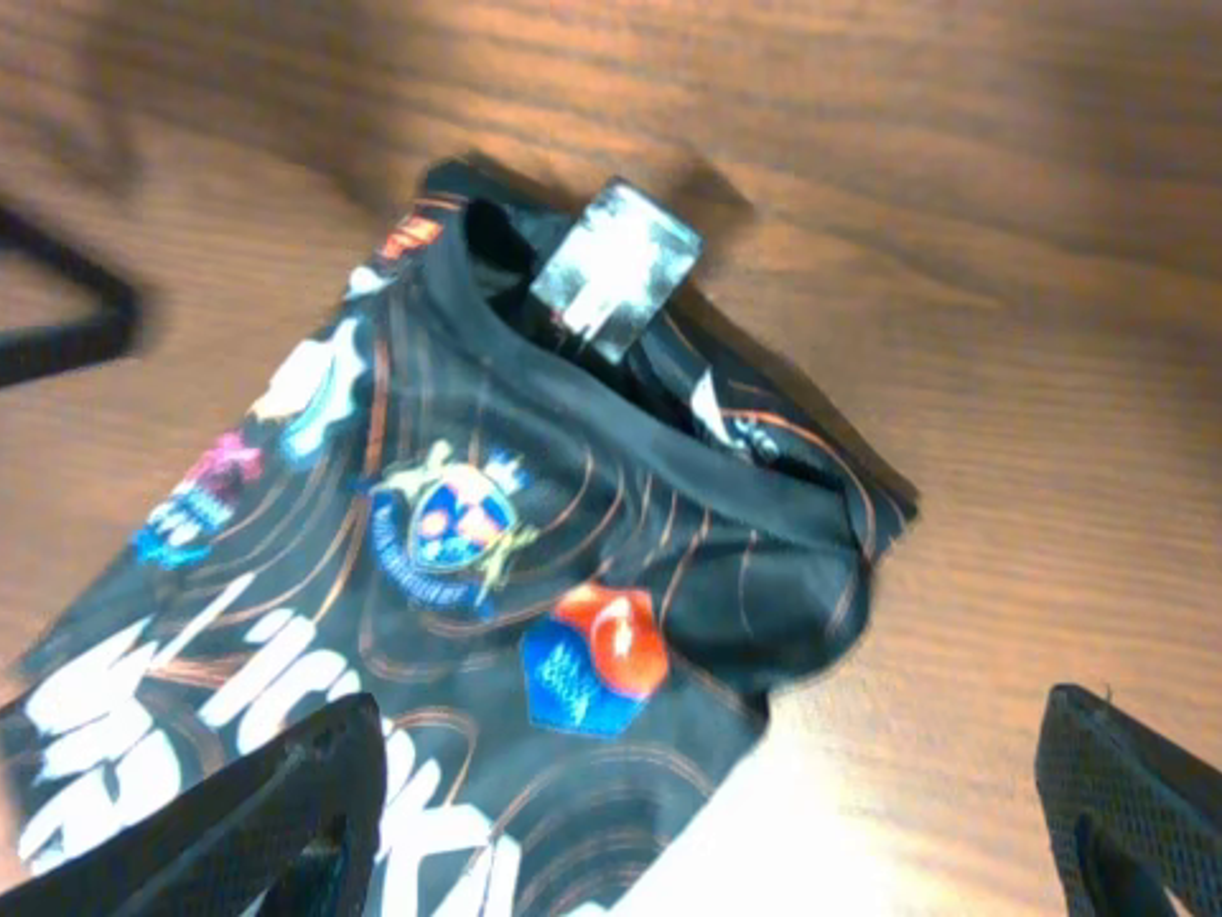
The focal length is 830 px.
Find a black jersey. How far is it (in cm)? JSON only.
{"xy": [518, 538], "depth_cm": 22.1}
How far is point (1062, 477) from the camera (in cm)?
23.7
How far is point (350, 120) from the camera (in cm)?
26.2
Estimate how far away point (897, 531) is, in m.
0.234
